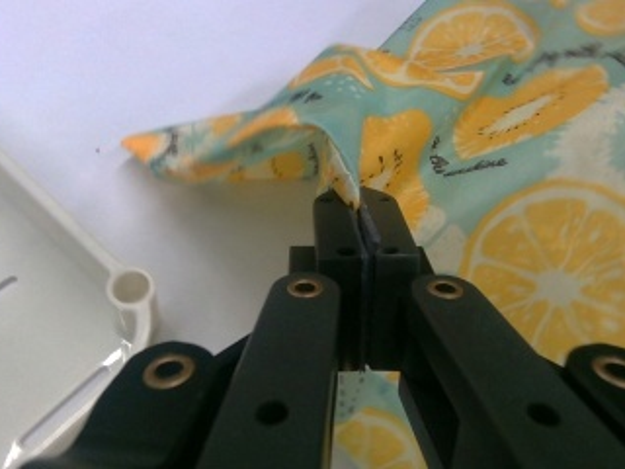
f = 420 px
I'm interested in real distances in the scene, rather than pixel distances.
How much distance lies between pixel <276, 301> and pixel <92, 280>, point to point? -> They're about 140 millimeters apart.
At what distance from the camera does pixel <92, 280> appear? -> Maybe 183 millimeters.
Estimate depth: pixel <401, 231>. -> About 94 millimeters from the camera.
camera to pixel <276, 301> longer than camera to pixel <211, 348>? (yes/no) -> no
Please identify which of pixel <12, 280> and pixel <0, 446> is nearest the camera. -> The closer one is pixel <0, 446>.
At what distance from the camera does pixel <418, 298> appear? -> I'd say 75 millimeters.
Based on this photo, what's the distance between pixel <418, 298> and pixel <0, 446>? -> About 163 millimeters, straight-line.
need distance pixel <401, 231> to pixel <12, 280> -> Straight line: 169 millimeters.
